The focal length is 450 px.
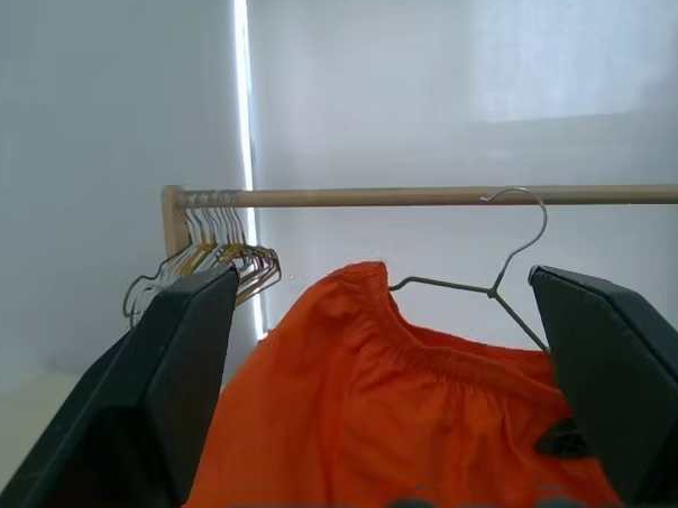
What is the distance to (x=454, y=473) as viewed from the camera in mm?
287

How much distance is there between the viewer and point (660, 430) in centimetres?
6.6

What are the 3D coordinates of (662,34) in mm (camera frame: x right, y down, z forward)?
(616, -419, 827)

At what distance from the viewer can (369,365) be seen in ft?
1.11

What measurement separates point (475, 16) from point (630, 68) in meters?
0.32

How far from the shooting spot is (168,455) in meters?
0.07

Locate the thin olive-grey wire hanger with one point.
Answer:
[494, 288]

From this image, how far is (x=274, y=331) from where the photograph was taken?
13.72 inches

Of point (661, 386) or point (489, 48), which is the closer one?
point (661, 386)

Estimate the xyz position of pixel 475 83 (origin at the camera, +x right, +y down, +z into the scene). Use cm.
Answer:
(28.9, -36.2, 93.2)

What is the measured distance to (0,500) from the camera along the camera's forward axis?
0.05 meters

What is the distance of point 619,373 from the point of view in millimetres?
74

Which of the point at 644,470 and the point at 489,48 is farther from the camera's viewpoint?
the point at 489,48

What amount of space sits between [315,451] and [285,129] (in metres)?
0.90

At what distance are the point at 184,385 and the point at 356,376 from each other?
0.28 metres

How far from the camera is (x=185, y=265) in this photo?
2.556 ft

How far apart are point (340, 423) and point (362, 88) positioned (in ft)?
2.79

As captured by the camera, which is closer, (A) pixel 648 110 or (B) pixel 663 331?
(B) pixel 663 331
